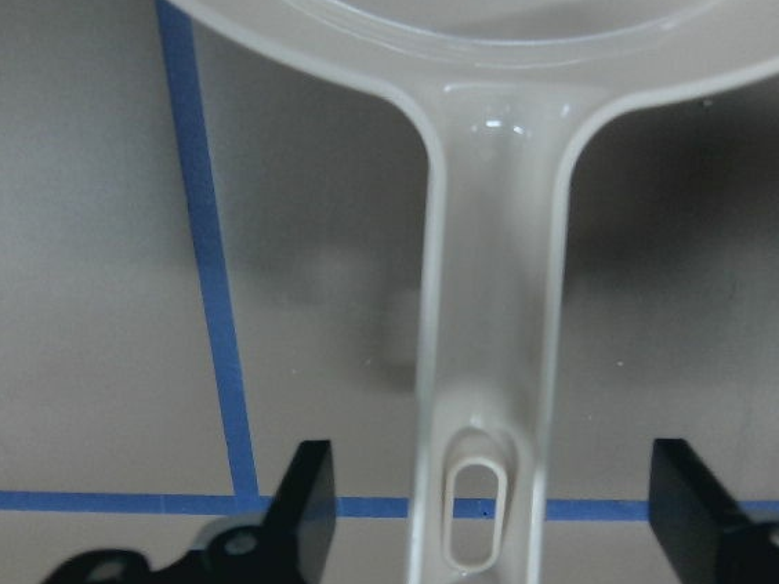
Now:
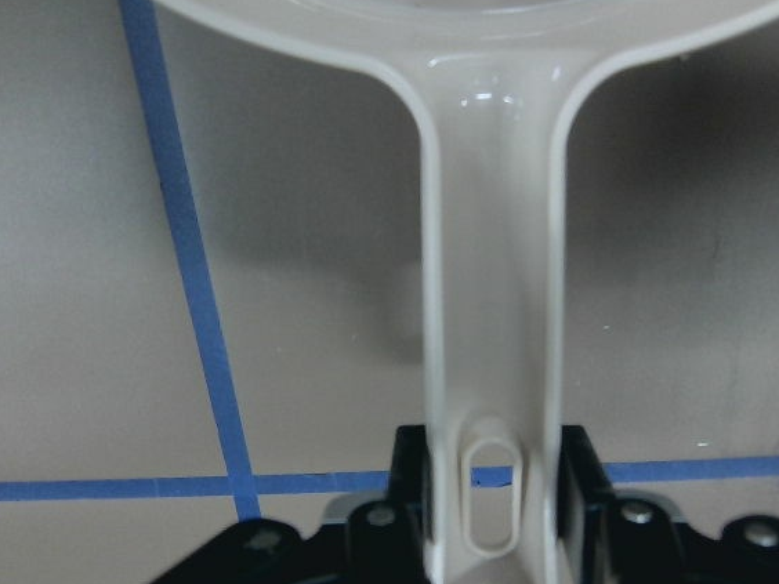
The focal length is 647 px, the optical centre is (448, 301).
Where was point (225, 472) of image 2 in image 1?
[232, 492]
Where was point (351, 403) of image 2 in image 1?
[362, 428]
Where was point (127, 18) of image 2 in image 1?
[166, 43]
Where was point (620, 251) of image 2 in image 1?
[637, 289]
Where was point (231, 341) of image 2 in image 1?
[247, 361]
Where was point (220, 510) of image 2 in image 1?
hidden
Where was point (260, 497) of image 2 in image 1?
hidden
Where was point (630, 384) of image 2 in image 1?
[642, 422]
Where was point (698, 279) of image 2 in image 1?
[713, 320]
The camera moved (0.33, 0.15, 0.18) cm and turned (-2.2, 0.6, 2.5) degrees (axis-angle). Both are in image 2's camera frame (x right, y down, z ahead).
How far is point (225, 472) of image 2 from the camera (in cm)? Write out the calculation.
Same point in image 1: (232, 492)
Lens distortion: small
Without the rotation = (232, 492) rotated by (2.2, -0.6, -2.5) degrees = (235, 475)
Disparity in x = 235 - 225 = 10 px
Pixels from centre = 235 - 448 = -213 px
Depth = (focal length × move right - pixels from centre × move ahead) / disparity = (647 × 0.33 - (-213) × 0.18) / 10 = (213.51 - (-38.34)) / 10 = 251.85 / 10 = 25.2 cm
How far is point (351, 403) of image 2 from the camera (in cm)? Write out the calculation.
Same point in image 1: (362, 428)
Lens distortion: small
Without the rotation = (362, 428) rotated by (2.2, -0.6, -2.5) degrees = (361, 406)
Disparity in x = 361 - 351 = 10 px
Pixels from centre = 361 - 448 = -87 px
Depth = (focal length × move right - pixels from centre × move ahead) / disparity = (647 × 0.33 - (-87) × 0.18) / 10 = (213.51 - (-15.66)) / 10 = 229.17 / 10 = 22.9 cm
